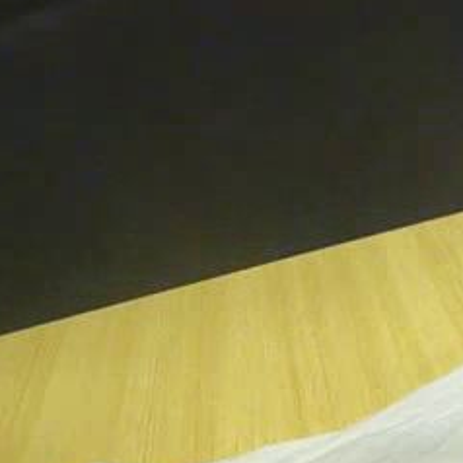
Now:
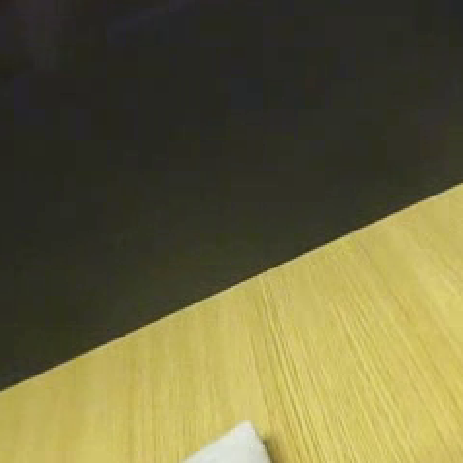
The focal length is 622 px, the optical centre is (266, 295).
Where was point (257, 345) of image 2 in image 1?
[444, 289]
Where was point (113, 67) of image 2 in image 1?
out of view
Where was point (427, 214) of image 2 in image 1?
out of view
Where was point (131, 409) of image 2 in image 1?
[290, 342]
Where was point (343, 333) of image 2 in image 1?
out of view
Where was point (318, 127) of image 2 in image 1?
out of view
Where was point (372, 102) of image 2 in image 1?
out of view
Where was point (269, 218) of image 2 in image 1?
out of view
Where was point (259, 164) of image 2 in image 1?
out of view
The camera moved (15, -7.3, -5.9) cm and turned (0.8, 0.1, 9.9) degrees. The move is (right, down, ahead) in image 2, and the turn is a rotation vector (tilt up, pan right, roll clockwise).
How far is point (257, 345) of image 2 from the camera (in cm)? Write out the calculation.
Match in image 1: (444, 289)
Lens distortion: too large to triangulate
Depth by eye ≈ 55.1 cm
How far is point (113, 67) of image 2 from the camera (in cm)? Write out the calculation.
Match in image 1: out of view, so can't triangulate
Depth by eye ≈ 43.7 cm
